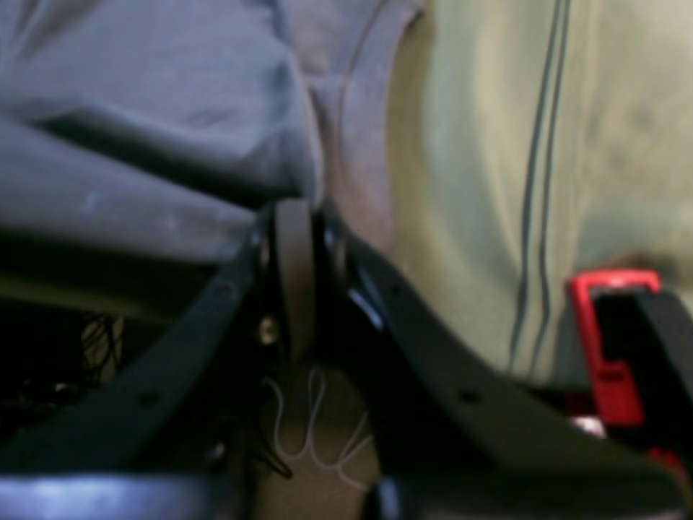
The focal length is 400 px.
Question: Estimate the distance from the camera to pixel (x=493, y=159).
(A) 11.8 cm
(B) 18.6 cm
Answer: B

Question: Is pixel (x=267, y=246) nearer to the point the photo was taken from than pixel (x=621, y=182)?
(A) No
(B) Yes
Answer: B

Question: Compare the depth of pixel (x=666, y=24) and pixel (x=555, y=230). Which is farther?
(A) pixel (x=666, y=24)
(B) pixel (x=555, y=230)
Answer: A

Question: Estimate, in the real 3D scene, the distance from pixel (x=267, y=246) to pixel (x=445, y=187).
(A) 11.0 cm
(B) 6.6 cm
Answer: A

Question: From this vantage point, how far off is pixel (x=445, y=187)?
(A) 10.0 cm
(B) 18.3 cm
Answer: B

